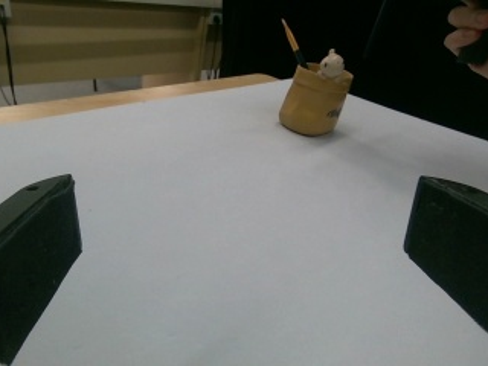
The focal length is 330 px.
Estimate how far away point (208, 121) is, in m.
0.435
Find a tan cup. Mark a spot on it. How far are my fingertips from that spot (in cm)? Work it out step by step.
Where the fingertips would meet: pixel (236, 188), depth ≈ 11.2 cm
Tan cup: pixel (313, 102), depth ≈ 41.1 cm
Ahead = object depth - fingertip depth = 41.1 - 11.2 = 29.9 cm
Right of the fingertips ≈ 12.2 cm
Down from the fingertips ≈ -10.2 cm
Total distance = sqrt(ahead^2 + right^2 + down^2) = sqrt(29.9^2 + 12.2^2 + (-10.2)^2) = 33.9 cm
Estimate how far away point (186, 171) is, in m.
0.319
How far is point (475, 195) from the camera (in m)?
0.077
